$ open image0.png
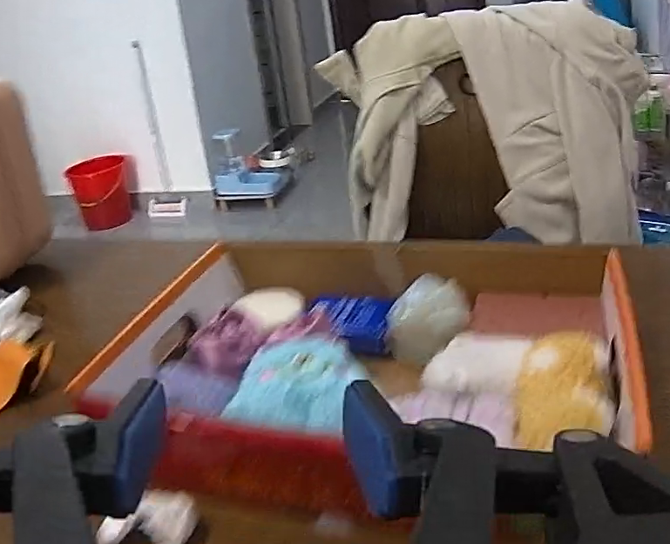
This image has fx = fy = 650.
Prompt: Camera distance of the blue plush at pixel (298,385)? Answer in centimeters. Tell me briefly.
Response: Close to 38.8 cm.

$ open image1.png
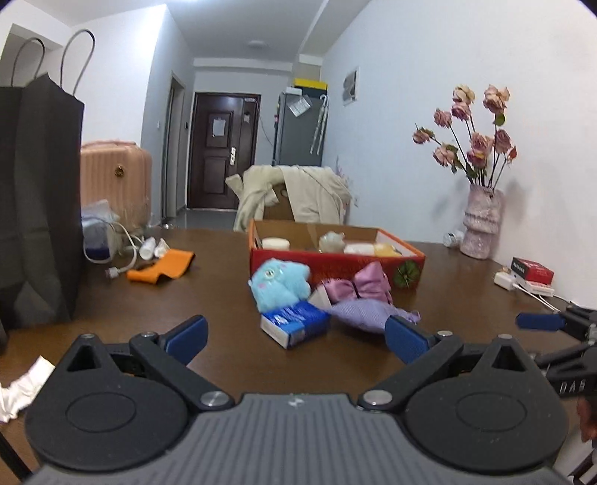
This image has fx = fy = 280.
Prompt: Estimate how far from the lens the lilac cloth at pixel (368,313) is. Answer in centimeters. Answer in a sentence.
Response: It's 32.6 cm away.

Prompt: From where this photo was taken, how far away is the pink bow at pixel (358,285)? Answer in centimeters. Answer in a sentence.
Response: It's roughly 40.8 cm from the lens.

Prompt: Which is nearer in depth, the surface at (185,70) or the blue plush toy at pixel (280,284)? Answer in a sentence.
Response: The blue plush toy at pixel (280,284) is closer to the camera.

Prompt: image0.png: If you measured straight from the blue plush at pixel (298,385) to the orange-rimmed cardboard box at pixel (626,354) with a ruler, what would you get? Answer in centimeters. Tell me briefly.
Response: 19.6 cm

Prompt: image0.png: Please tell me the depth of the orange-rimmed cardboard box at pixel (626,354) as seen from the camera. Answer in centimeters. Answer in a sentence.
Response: It's roughly 34.6 cm from the lens.

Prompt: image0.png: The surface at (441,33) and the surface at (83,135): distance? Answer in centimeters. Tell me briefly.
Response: Somewhere around 246.3 cm.

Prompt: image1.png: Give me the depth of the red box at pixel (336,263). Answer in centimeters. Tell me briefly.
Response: Roughly 46.4 cm.

